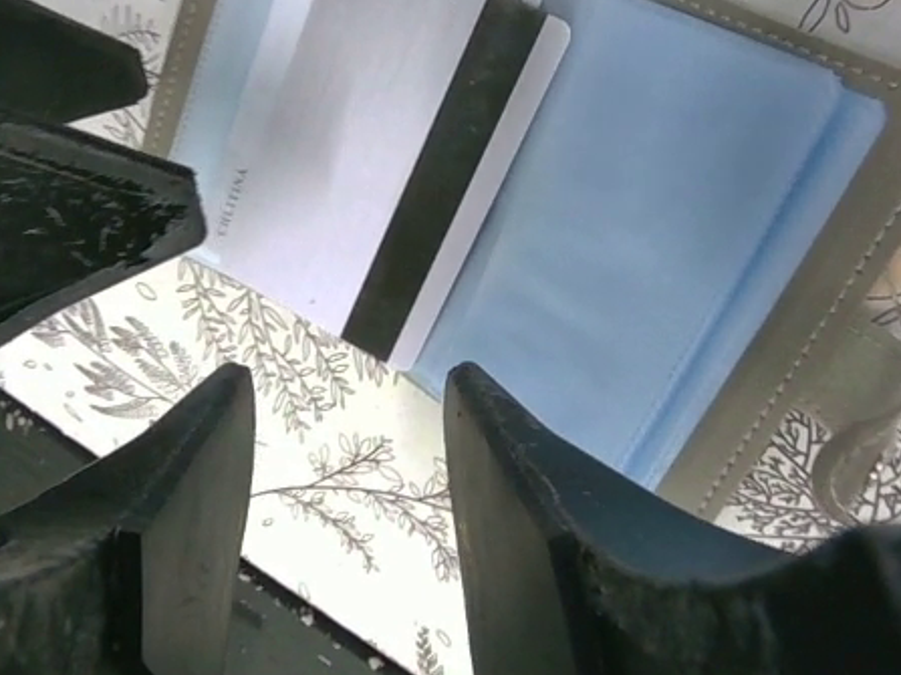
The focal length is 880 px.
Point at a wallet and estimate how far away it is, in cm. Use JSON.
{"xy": [662, 240], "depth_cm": 16.3}
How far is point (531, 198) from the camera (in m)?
0.180
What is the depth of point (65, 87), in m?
0.199
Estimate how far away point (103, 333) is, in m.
0.271
